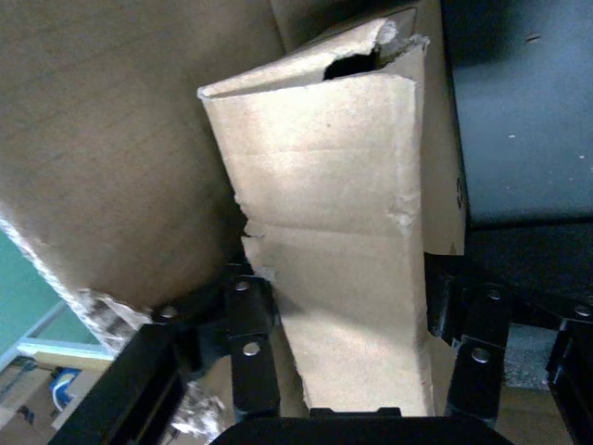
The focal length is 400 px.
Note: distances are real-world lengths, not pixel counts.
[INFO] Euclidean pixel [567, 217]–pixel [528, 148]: 62 mm
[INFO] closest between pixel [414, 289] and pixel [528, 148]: Pixel [414, 289]
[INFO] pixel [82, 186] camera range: 101 mm
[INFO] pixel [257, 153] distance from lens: 112 mm
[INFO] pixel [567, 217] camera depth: 284 mm
